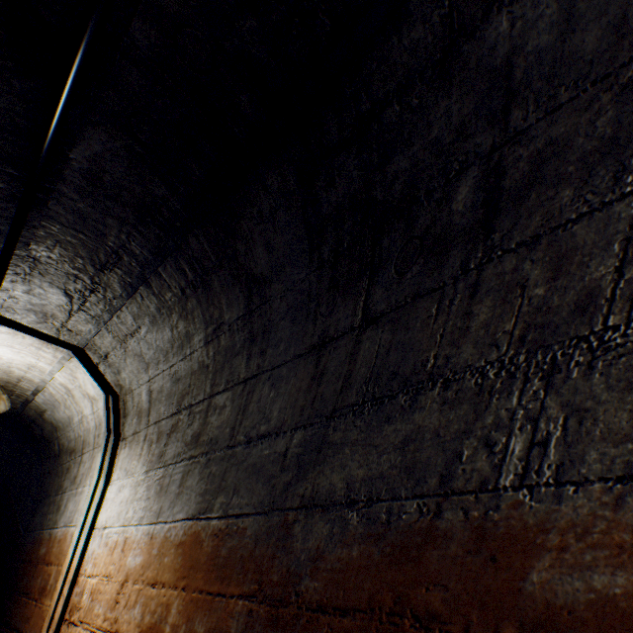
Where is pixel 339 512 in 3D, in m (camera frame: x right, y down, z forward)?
(0.07, 0.63, 1.02)

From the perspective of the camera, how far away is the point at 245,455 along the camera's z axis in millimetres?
1392

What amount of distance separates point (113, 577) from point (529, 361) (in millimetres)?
2589

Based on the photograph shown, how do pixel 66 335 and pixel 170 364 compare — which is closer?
pixel 170 364

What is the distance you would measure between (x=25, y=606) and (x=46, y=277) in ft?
11.4

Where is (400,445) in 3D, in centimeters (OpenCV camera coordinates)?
(25, 38, 94)

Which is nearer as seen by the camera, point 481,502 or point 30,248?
point 481,502

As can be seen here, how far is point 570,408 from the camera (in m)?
0.70

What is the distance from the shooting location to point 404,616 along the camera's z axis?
2.70 feet

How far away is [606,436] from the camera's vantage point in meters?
0.65

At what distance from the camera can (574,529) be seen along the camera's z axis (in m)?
0.65

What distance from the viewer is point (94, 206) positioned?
1277mm

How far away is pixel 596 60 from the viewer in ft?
2.38

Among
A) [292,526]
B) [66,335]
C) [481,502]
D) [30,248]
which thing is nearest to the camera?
[481,502]

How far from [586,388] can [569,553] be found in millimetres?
340

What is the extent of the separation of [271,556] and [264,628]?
0.22 m

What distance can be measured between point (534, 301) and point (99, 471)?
2.90m

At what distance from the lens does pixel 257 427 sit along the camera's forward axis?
1.38 m

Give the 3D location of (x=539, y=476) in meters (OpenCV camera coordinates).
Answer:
(0.50, 0.36, 0.71)

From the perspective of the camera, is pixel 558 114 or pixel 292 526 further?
pixel 292 526

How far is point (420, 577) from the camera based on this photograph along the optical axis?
2.69 ft

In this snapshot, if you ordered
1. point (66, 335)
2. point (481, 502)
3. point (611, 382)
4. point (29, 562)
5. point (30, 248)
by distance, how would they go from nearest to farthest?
point (611, 382), point (481, 502), point (30, 248), point (66, 335), point (29, 562)

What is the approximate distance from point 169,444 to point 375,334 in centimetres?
149
